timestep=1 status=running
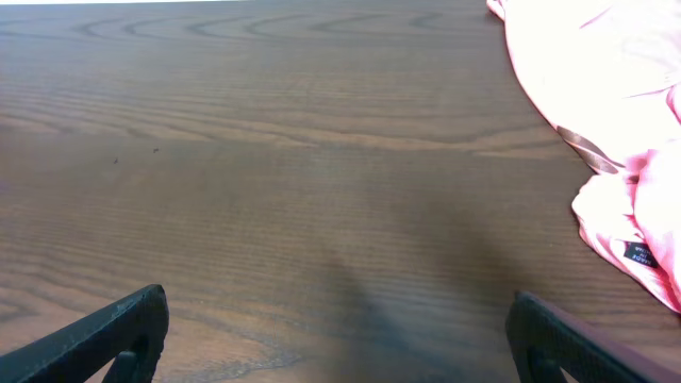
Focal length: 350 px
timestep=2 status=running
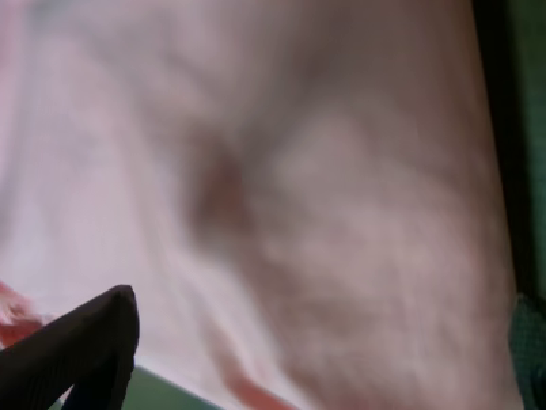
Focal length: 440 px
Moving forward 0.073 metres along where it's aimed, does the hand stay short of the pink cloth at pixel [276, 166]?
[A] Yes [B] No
B
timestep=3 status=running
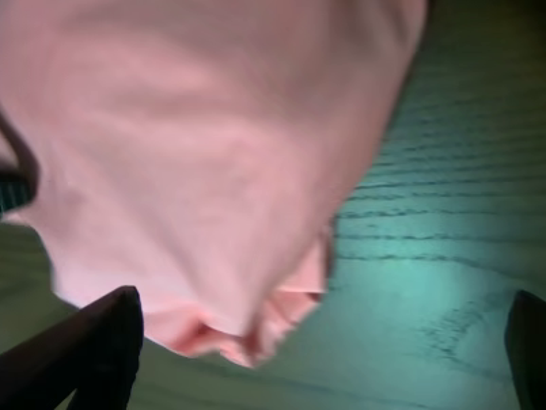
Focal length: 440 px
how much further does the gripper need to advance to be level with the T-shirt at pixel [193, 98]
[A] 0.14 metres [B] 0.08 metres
B
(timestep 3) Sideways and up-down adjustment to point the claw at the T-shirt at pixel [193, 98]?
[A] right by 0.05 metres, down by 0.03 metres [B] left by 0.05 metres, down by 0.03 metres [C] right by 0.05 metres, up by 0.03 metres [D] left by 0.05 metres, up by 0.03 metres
D
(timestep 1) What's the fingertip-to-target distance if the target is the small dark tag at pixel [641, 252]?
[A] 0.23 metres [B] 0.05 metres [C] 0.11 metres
A
